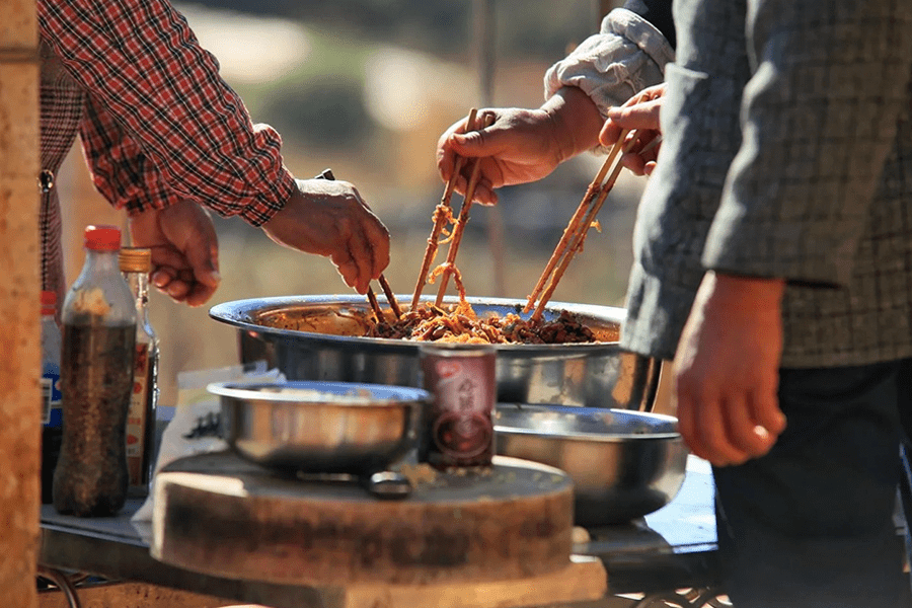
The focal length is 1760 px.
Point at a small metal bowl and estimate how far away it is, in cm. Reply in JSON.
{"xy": [321, 424], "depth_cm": 138.2}
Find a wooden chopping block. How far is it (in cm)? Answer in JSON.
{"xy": [361, 525], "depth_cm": 133.6}
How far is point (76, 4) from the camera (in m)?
1.828
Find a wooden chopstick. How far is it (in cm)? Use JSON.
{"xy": [440, 219], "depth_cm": 199.5}
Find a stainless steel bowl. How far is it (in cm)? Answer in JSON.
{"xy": [394, 362], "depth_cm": 166.6}
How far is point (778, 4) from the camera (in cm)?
133.3
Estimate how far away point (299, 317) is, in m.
1.981
